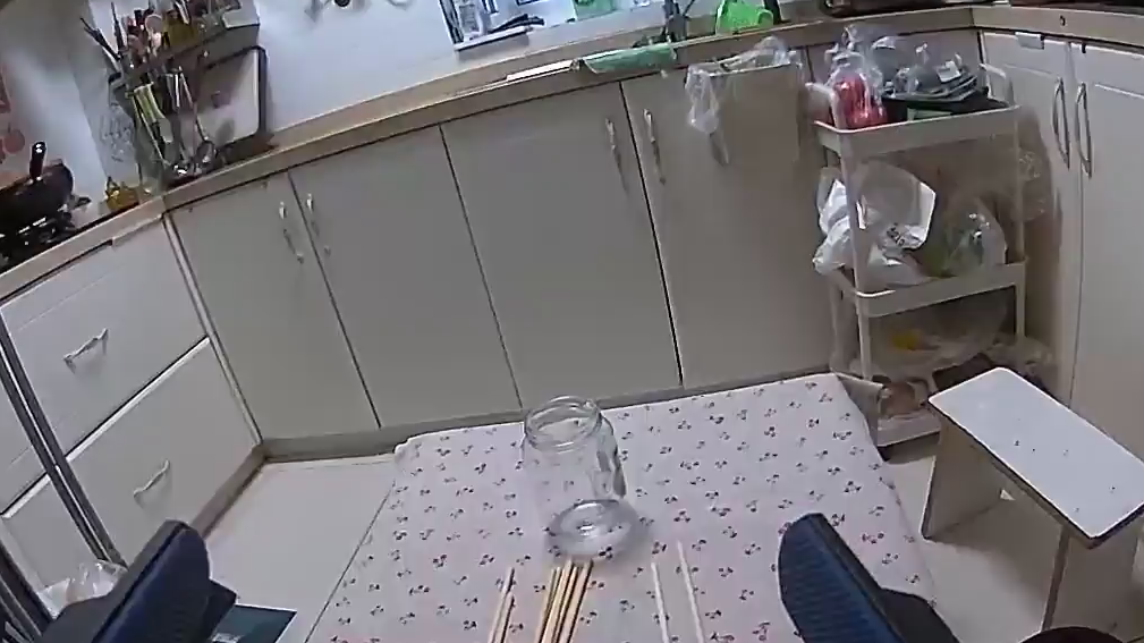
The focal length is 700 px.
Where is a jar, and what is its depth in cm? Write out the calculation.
Position in the image: (573, 472)
Edges: (527, 493), (622, 466)
Size in pixels = sqrt((622 - 527)**2 + (493 - 466)**2) = 99 px
Actual size ~ 8.5 cm
Distance from the camera = focal length * actual size / size in pixels = 700 * 8.5 / 99 = 60.1 cm
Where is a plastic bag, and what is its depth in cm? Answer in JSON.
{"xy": [893, 200], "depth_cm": 99.9}
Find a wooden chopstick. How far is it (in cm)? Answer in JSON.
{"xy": [502, 610], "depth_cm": 55.4}
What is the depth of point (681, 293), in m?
1.405
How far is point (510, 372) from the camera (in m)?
1.584
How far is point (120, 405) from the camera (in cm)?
136.8
